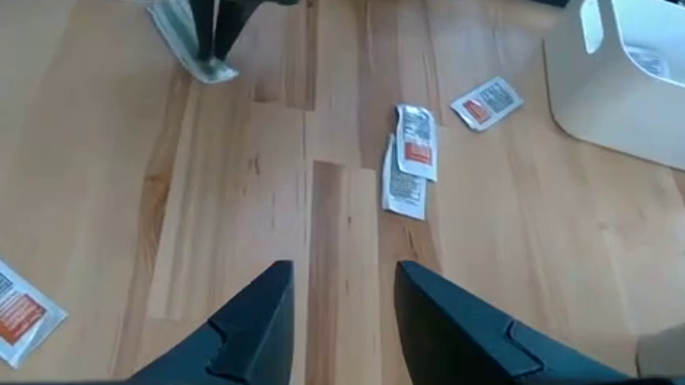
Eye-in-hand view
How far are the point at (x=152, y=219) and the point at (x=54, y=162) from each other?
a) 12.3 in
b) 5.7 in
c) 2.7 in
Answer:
c) 2.7 in
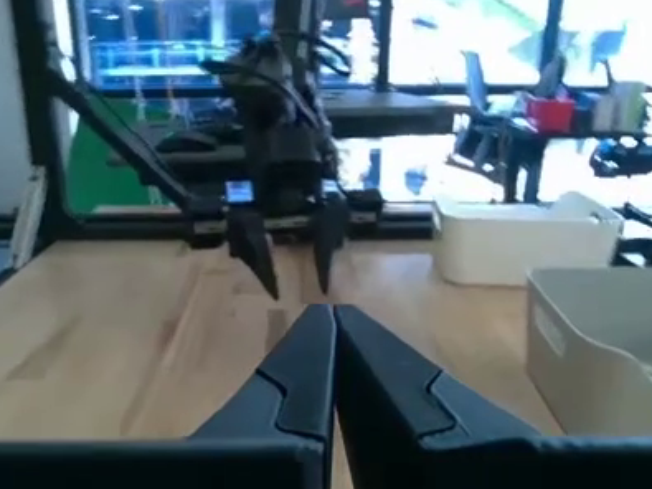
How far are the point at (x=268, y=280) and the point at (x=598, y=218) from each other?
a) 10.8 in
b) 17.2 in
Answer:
b) 17.2 in
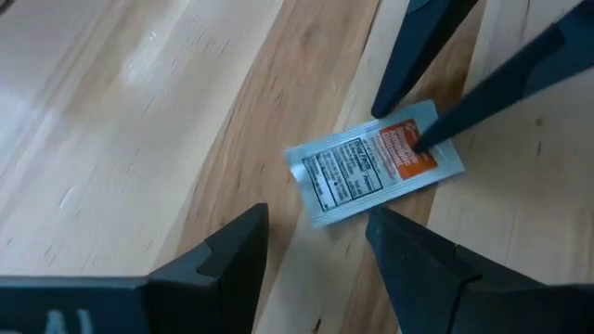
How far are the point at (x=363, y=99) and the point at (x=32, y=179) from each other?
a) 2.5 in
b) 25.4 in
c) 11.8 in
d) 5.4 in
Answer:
d) 5.4 in
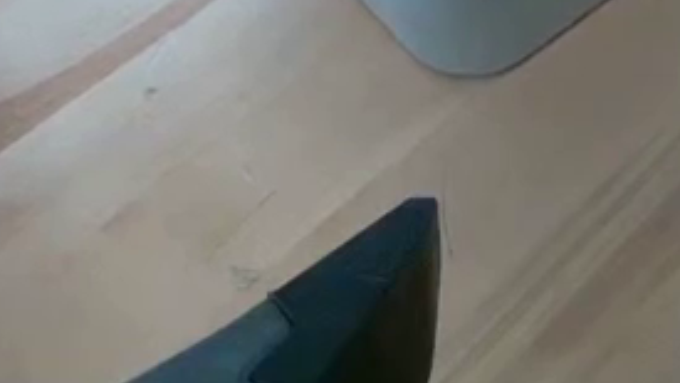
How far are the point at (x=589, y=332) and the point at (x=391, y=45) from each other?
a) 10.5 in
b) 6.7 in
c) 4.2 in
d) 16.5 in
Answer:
c) 4.2 in
